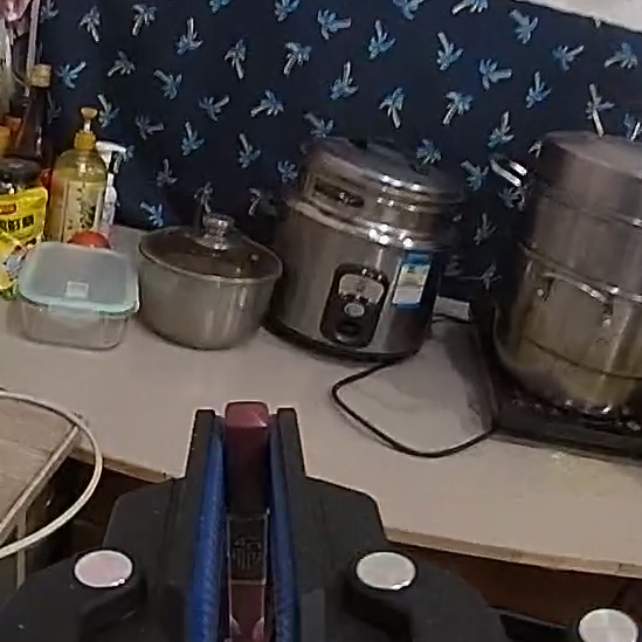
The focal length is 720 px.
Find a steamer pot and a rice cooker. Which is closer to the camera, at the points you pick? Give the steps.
Steamer pot: at (618, 281), depth ~ 75.6 cm
Rice cooker: at (367, 266), depth ~ 89.3 cm
Depths: 75.6 < 89.3
Closer to the camera: steamer pot
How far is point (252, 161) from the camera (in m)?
1.199
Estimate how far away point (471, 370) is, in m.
0.994
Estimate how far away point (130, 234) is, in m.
1.259
